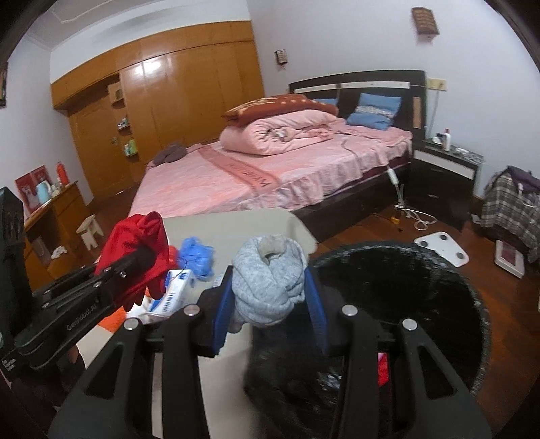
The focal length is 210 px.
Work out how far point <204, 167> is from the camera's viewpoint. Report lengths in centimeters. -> 122.1
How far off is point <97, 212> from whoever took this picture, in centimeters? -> 250.6
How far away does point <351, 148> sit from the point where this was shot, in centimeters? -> 110.9
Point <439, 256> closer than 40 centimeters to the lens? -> yes
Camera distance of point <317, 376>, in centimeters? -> 24.2
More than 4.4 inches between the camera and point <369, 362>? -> no
